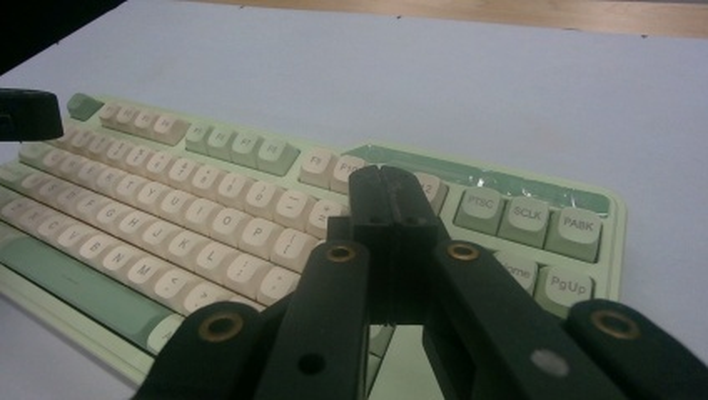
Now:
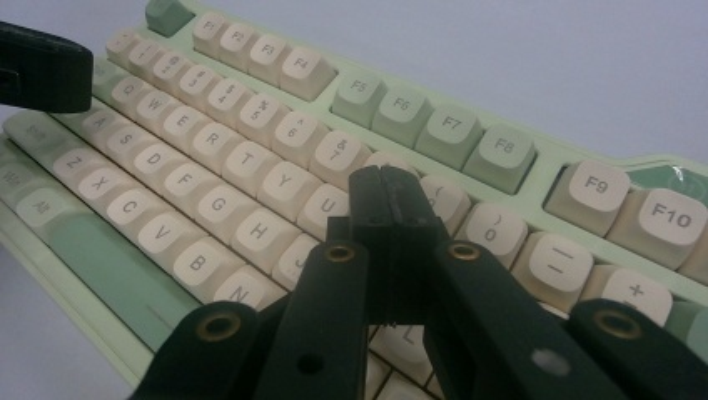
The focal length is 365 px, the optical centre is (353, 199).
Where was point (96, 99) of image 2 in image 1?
[30, 166]
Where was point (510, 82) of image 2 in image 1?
[322, 115]
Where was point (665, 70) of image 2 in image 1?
[418, 93]
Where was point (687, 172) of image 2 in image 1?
[375, 147]
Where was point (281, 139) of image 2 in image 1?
[150, 169]
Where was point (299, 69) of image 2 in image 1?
[164, 127]
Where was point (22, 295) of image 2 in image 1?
out of view
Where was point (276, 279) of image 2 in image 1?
[143, 246]
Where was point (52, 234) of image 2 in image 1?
[2, 251]
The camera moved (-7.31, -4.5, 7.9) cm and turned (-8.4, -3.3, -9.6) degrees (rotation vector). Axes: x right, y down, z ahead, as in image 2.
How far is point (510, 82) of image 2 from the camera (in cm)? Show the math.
Match in image 1: (322, 115)
Lens distortion: small
Without the rotation = (322, 115) rotated by (8.4, 3.3, 9.6) degrees = (362, 54)
Shift in x = 362 - 510 = -148 px
Pixels from centre = 362 - 353 = 9 px
Depth = (focal length * move right - pixels from centre * move ahead) / shift = (365 * (-7.31) - 9 * 7.9) / (-148) = (-2668.15 - 71.1) / (-148) = -2739.25 / (-148) = 18.5 cm
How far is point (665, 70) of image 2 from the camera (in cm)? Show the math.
Match in image 1: (418, 93)
Lens distortion: small
Without the rotation = (418, 93) rotated by (8.4, 3.3, 9.6) degrees = (467, 46)
Shift in x = 467 - 665 = -198 px
Pixels from centre = 467 - 353 = 114 px
Depth = (focal length * move right - pixels from centre * move ahead) / shift = (365 * (-7.31) - 114 * 7.9) / (-198) = (-2668.15 - 900.6) / (-198) = -3568.75 / (-198) = 18.0 cm
